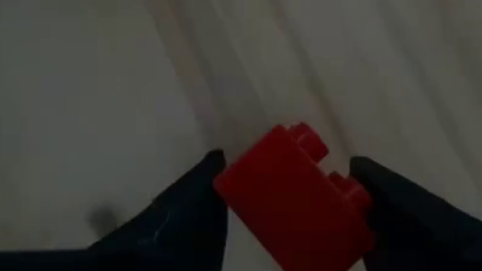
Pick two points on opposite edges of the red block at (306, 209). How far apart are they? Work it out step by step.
True size ≈ 3.2 cm
Opposite edges: (253, 147), (353, 263)
Size in pixels = √((353 − 253)² + (263 − 147)²) = 153 px
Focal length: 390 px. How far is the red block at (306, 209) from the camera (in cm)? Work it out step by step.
Distance from the camera = focal length × true size ÷ size in pixels = 390 × 3.2 ÷ 153 = 8.2 cm
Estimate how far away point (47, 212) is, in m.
0.173
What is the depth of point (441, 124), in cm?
15.2
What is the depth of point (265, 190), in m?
0.084
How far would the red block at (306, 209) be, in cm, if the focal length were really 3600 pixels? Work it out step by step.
Distance from the camera = focal length × true size ÷ size in pixels = 3600 × 3.2 ÷ 153 = 75.3 cm
